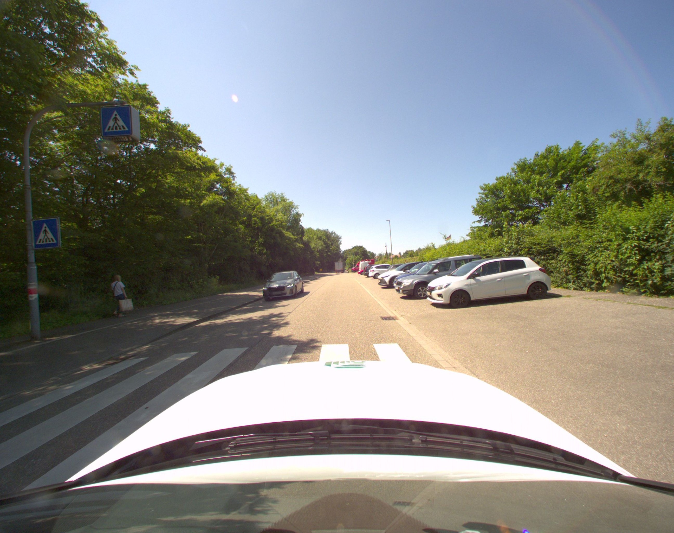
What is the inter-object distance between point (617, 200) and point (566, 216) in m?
3.93

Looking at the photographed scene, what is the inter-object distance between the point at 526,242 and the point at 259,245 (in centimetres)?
2893

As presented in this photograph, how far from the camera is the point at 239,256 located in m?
27.4

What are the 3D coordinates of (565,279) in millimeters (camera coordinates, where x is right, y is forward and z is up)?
(8310, 9379, -517)

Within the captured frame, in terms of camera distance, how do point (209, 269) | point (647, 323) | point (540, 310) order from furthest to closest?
point (209, 269)
point (540, 310)
point (647, 323)

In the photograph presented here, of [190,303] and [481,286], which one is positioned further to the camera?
[190,303]

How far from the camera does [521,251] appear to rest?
37.3 ft

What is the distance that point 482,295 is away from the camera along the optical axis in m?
8.23

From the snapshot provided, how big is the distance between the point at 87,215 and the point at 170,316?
7133mm

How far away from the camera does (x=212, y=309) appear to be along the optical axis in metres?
10.8

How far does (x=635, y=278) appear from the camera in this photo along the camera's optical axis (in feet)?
22.7

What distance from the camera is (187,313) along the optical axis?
9.96m

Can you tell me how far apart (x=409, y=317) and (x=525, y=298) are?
4284 mm

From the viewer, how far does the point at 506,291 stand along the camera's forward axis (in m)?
8.17

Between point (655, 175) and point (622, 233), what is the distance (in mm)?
4593

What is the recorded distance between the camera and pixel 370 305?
10163 mm

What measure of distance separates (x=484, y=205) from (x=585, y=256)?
14371 mm

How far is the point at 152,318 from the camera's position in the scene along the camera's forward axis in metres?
9.04

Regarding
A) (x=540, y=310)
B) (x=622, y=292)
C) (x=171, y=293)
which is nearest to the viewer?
(x=540, y=310)

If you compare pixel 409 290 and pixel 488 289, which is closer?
pixel 488 289

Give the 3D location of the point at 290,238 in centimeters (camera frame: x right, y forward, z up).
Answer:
(-903, 4487, 473)

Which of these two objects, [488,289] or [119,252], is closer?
[488,289]

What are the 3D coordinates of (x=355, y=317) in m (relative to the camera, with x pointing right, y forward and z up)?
(0.43, 7.81, -1.61)
